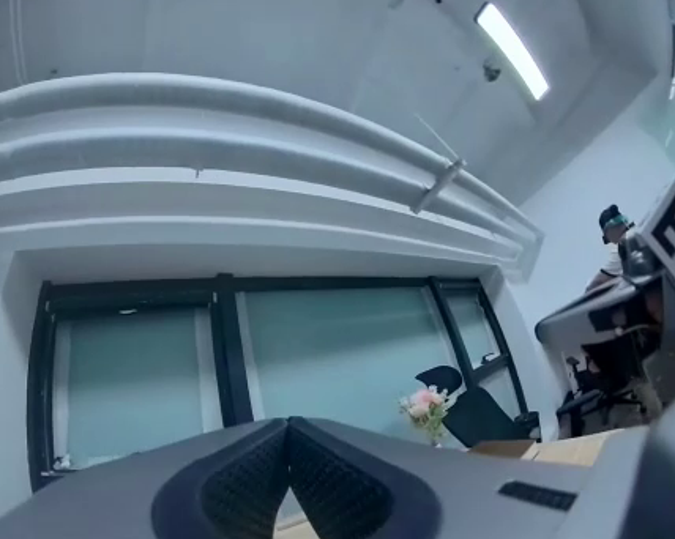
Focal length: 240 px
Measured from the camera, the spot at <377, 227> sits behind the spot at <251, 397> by 0.626 meters.
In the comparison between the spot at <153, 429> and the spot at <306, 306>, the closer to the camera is the spot at <153, 429>.
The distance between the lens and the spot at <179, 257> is 0.876 meters.
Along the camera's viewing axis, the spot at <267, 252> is 1.072 meters out.
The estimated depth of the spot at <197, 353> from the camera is 0.901 meters.
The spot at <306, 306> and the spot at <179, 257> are 0.740 meters apart.
